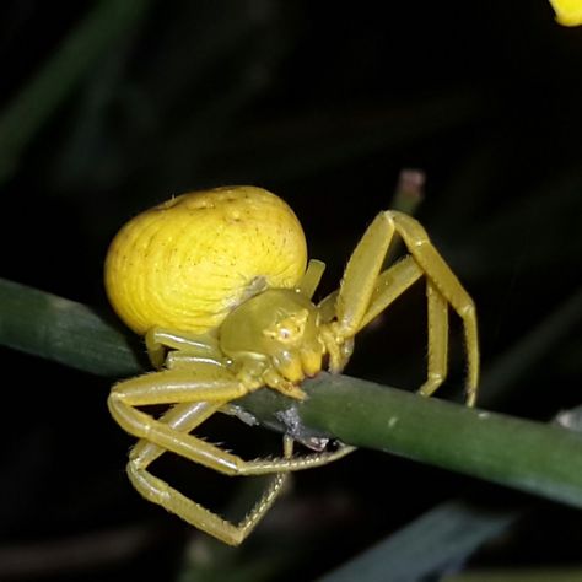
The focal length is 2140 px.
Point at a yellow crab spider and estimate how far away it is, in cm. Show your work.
Position in the image: (252, 327)
Endpoints: (108, 400), (429, 242)
Apparent size = √((429 - 108)² + (400 - 242)²) = 358 px
Physical size ≈ 1.2 cm
Depth = focal length · physical size / apparent size = 2140 · 1.2 / 358 = 7.2 cm
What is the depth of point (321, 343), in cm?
7.3
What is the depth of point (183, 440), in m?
0.074
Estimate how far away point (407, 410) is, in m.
0.063
